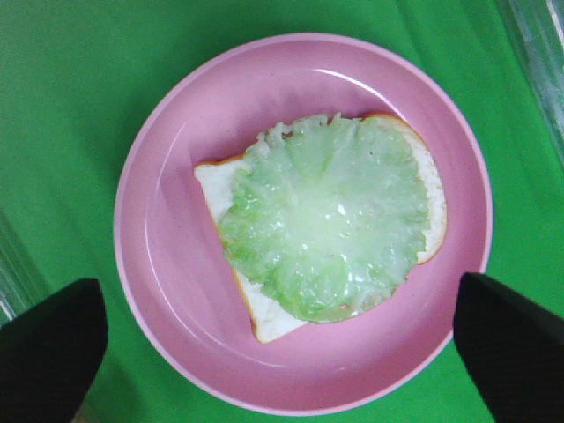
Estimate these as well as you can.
**from the fingertips to the bread slice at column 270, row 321, what's the x, y, z offset in centimeters? axes are x forward, y left, z up.**
(12.5, 0.5, -4.1)

